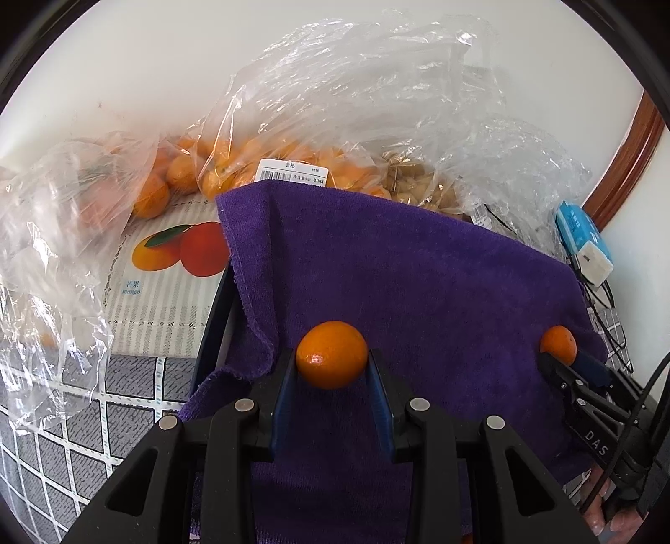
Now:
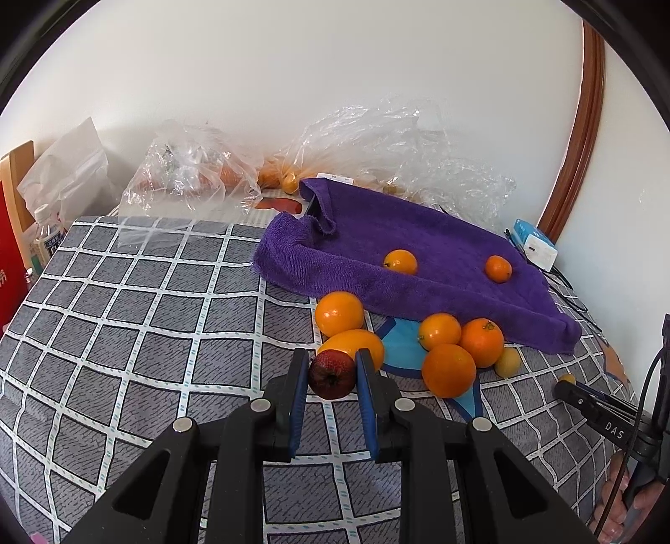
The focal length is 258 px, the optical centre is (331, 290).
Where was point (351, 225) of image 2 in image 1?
[321, 297]
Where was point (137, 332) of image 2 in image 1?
out of view
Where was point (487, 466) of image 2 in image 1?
on the gripper
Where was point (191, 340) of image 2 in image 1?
out of view
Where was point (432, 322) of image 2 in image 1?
out of view
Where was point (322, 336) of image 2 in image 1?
out of view
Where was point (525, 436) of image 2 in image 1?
out of view
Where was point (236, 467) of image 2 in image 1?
on the gripper
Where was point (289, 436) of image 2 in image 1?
on the gripper
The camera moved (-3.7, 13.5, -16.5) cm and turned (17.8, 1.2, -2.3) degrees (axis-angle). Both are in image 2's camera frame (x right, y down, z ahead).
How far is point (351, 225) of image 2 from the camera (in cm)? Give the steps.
Same point in image 1: (321, 297)
Lens distortion: small
With the camera's turn undone = (321, 297) rotated by (-17.8, -1.2, 2.3) degrees = (313, 380)
Disparity in y = 380 − 225 = 155 px
Pixels from centre = 380 − 290 = 90 px
Depth = (focal length × move down − pixels from centre × move ahead) / disparity = (258 × 13.5 − 90 × (-16.5)) / 155 = (3483 − (-1485)) / 155 = 4968 / 155 = 32.1 cm
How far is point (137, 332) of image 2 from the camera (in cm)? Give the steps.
Same point in image 1: out of view, so can't triangulate
Depth by eye ≈ 13.9 cm
